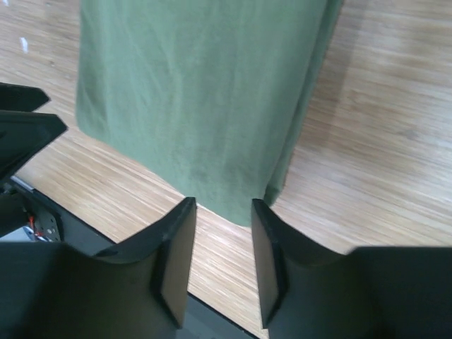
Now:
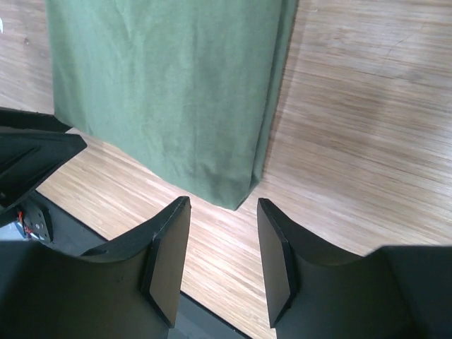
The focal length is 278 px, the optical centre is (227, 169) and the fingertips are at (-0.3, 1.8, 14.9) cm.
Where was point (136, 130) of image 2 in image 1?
[165, 154]
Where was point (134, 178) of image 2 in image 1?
[153, 194]
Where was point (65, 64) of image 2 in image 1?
[92, 87]
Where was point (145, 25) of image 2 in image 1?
[185, 65]
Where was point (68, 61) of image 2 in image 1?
[98, 85]
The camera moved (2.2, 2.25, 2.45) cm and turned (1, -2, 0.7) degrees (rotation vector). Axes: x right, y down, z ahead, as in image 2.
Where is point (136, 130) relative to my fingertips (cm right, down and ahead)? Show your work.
Match in image 1: (165, 154)
Lens distortion: small
With the camera's turn undone = (165, 154) rotated by (-1, 2, -0.7) degrees = (175, 160)
Disparity in x = 175 - 136 = 39 px
Pixels from centre = 175 - 227 = -52 px
Depth = (focal length * move right - pixels from centre * move ahead) / disparity = (278 * 2.2 - (-52) * 2.45) / 39 = (611.6 - (-127.4)) / 39 = 739 / 39 = 18.9 cm
Right of the camera = (x - centre x) * depth / focal length = (136 - 227) * 18.9 / 278 = -6.2 cm
Down from the camera = (y - centre y) * depth / focal length = (130 - 169) * 18.9 / 278 = -2.7 cm
From the fingertips = (right, down, depth) - fingertips = (-6.2, -2.7, 18.9) - (-0.3, 1.8, 14.9) = (-5.9, -4.5, 4.0) cm
If I closed now, would that point be between the fingertips? no
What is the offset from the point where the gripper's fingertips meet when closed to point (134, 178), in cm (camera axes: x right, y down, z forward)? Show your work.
Match in image 1: (153, 194)
Lens distortion: small
With the camera's turn undone = (153, 194) rotated by (-1, 2, -0.7) degrees = (164, 200)
Disparity in x = 164 - 134 = 30 px
Pixels from centre = 164 - 227 = -63 px
Depth = (focal length * move right - pixels from centre * move ahead) / disparity = (278 * 2.2 - (-63) * 2.45) / 30 = (611.6 - (-154.35)) / 30 = 765.95 / 30 = 25.5 cm
Right of the camera = (x - centre x) * depth / focal length = (134 - 227) * 25.5 / 278 = -8.5 cm
Down from the camera = (y - centre y) * depth / focal length = (178 - 169) * 25.5 / 278 = 0.8 cm
From the fingertips = (right, down, depth) - fingertips = (-8.5, 0.8, 25.5) - (-0.3, 1.8, 14.9) = (-8.2, -1.0, 10.6) cm
If I closed now, would that point be between the fingertips? no
